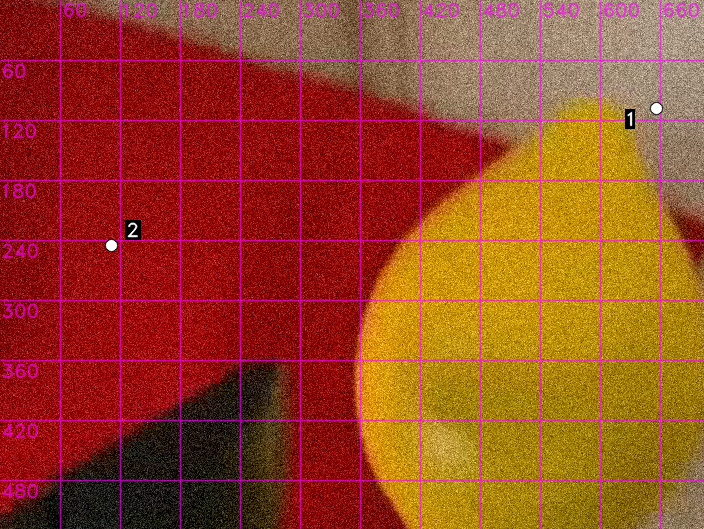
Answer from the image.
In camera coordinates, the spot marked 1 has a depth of 15.3 centimetres.
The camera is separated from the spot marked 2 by 16.2 centimetres.
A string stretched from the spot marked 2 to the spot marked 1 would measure 8.4 centimetres.
